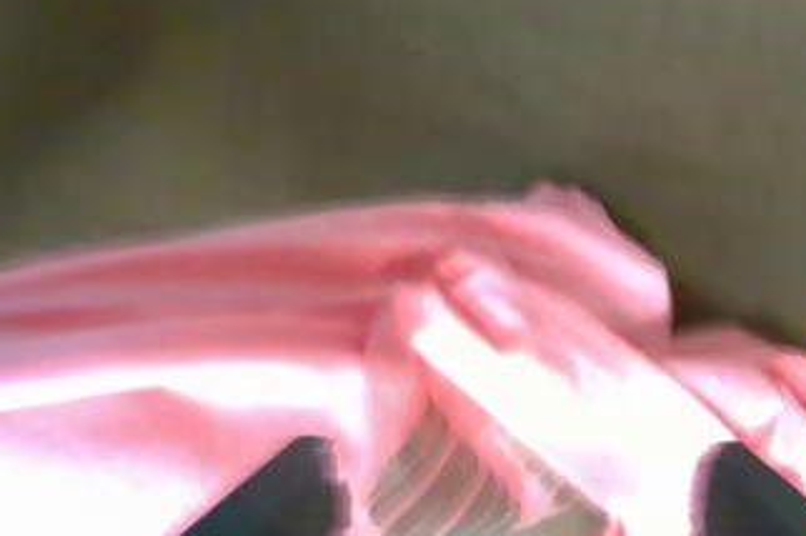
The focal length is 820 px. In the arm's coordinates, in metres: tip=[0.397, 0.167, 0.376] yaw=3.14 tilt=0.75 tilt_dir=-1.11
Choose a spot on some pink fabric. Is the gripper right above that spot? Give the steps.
Pink fabric: at (11, 432)
Spot straight below the gripper: (784, 397)
Gap right in the image ≈ -0.203 m
Gap up in the image ≈ -0.006 m
Image right, in the arm's axes = (cos(yaw), sin(yaw)) = (cos(3.14), sin(3.14)) = (-1.000, 0.002)
Image up, in the arm's axes = (-sin(yaw), cos(yaw)) = (-0.002, -1.000)
Move = gap right × image right + gap up × image up = -0.203 × (-1.000, 0.002) + (-0.006) × (-0.002, -1.000) = (0.203, 0.006) m
New position = tip + move = (0.397, 0.167) + (0.203, 0.006) = (0.600, 0.173) m
Length of the move = √(0.203² + 0.006²) = 0.203 m
Lined up (within 0.02 m)? 0.203 ≥ 0.02, so no
